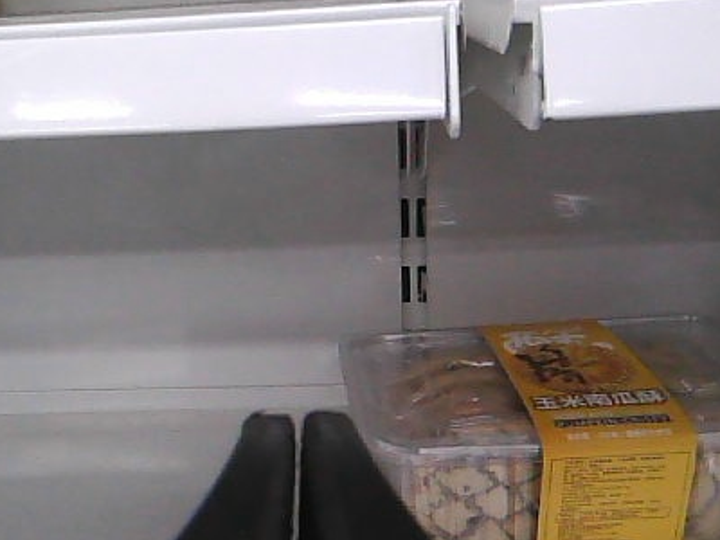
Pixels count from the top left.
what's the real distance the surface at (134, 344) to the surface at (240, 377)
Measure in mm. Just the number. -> 82
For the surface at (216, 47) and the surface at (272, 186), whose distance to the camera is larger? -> surface at (272, 186)
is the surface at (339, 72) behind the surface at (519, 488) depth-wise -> No.
